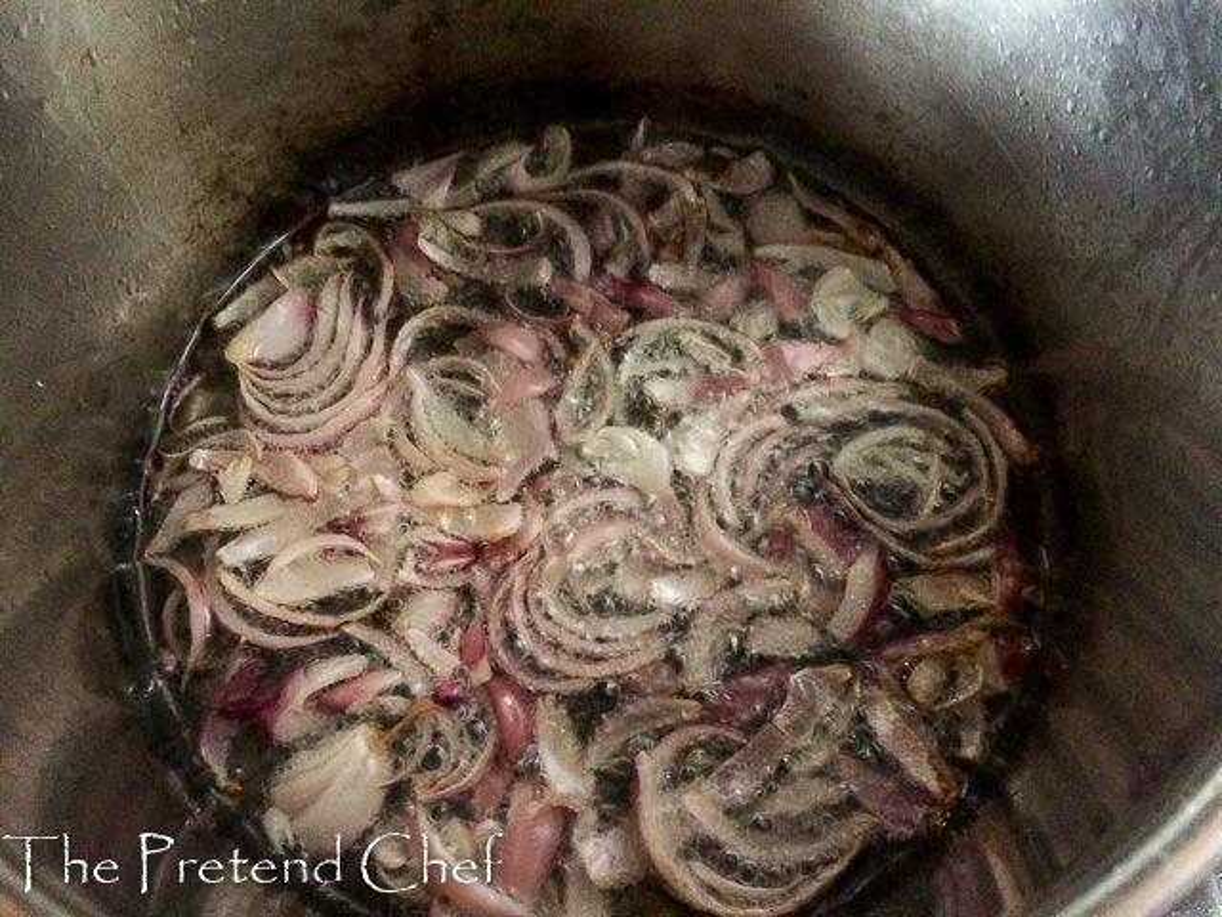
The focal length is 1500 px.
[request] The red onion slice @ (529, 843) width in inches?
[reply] It measures about 0.5 in.
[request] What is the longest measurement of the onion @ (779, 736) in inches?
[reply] Around 1.7 in long.
